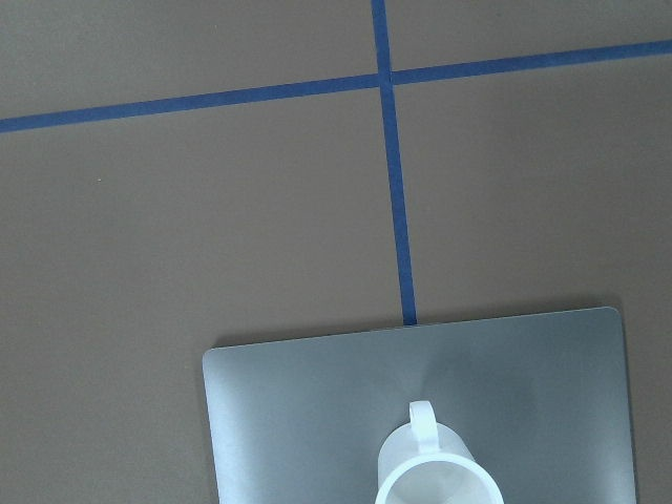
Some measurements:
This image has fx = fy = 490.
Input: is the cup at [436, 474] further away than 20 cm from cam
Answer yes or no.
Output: yes
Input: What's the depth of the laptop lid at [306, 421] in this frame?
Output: ~36.6 cm
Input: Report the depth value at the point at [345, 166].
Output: ~36.1 cm
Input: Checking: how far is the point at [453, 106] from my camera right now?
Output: ~35.6 cm
